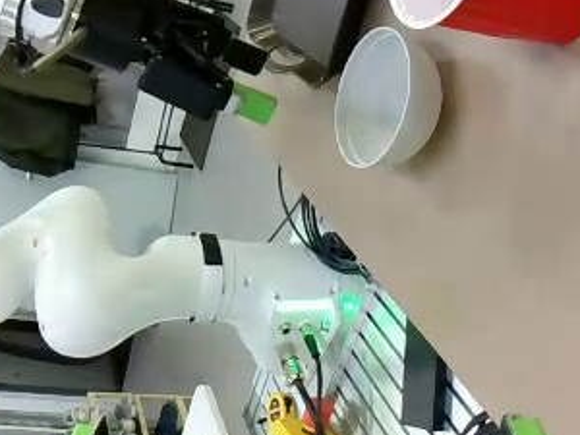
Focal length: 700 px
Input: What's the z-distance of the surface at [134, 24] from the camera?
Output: 19.5 inches
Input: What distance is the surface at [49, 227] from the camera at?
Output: 32.2 inches
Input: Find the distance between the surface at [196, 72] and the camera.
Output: 20.1 inches
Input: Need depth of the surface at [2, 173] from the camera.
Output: 150.1 inches
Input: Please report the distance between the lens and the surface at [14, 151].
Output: 128.5 inches
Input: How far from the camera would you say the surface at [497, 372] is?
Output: 17.5 inches
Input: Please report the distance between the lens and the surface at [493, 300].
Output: 18.0 inches
